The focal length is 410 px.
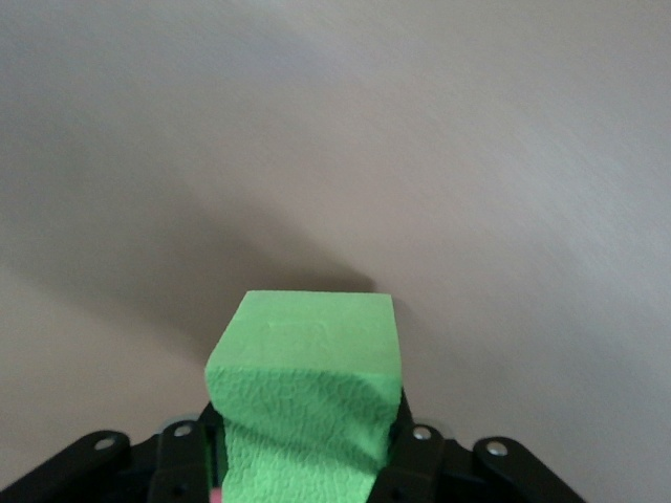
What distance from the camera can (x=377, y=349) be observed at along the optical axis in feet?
0.43

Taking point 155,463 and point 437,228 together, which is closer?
point 155,463

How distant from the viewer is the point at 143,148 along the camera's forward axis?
0.17 meters

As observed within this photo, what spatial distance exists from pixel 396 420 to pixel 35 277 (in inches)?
7.25

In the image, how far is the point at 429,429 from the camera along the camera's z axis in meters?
0.12

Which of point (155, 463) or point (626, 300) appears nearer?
point (155, 463)

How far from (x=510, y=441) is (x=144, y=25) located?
0.19 m

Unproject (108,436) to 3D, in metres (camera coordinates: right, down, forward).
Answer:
(-0.063, 0.049, 0.110)

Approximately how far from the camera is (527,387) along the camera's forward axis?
0.19m

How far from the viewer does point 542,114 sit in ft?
0.50

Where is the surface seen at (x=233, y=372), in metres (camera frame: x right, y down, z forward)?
(-0.032, 0.035, 0.121)

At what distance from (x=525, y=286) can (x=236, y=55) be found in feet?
0.50

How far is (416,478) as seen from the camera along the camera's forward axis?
8.9cm

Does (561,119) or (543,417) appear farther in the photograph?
(543,417)

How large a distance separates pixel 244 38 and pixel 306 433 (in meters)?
0.14

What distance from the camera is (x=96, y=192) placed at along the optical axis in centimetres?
18.0

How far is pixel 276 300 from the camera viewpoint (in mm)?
158

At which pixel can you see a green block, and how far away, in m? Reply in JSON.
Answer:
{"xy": [310, 405], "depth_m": 0.124}
